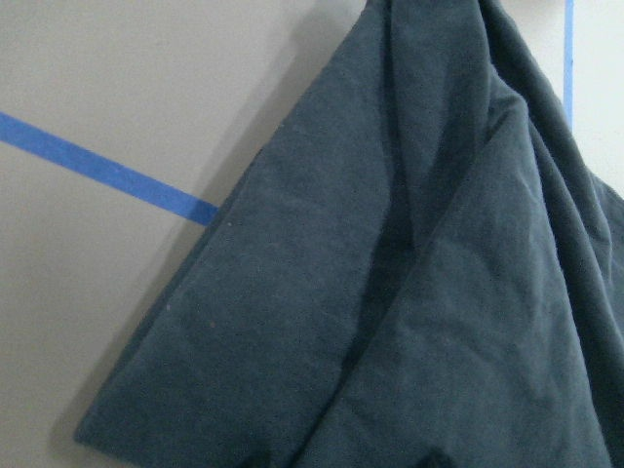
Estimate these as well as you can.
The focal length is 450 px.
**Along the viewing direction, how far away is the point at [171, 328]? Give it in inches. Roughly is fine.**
6 in

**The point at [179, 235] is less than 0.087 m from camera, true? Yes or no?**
no

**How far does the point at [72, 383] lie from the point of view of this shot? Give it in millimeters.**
147 mm

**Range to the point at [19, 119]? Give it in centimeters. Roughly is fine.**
16 cm

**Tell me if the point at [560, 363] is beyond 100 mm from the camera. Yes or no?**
yes

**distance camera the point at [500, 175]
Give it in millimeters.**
175 mm

